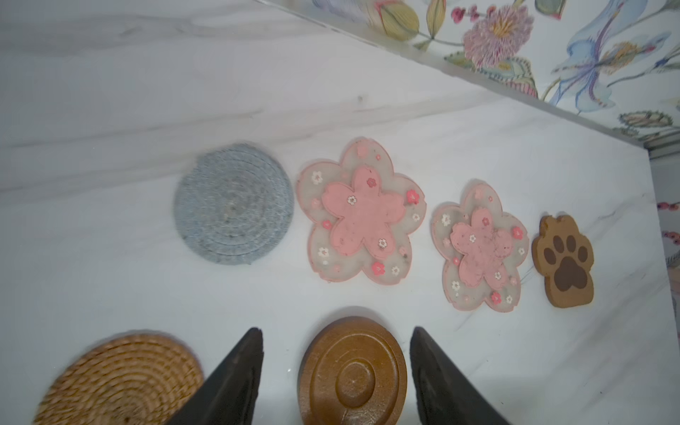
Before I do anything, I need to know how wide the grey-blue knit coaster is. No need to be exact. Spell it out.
One hundred one millimetres.
